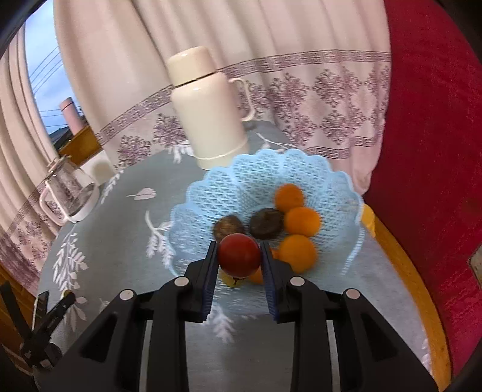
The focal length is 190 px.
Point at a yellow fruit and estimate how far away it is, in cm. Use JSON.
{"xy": [303, 221], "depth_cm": 18.7}
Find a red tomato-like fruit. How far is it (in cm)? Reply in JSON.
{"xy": [238, 252], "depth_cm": 10.8}
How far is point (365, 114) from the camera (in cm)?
60.3
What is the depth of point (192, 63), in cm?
24.9
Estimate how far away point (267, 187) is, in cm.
26.6
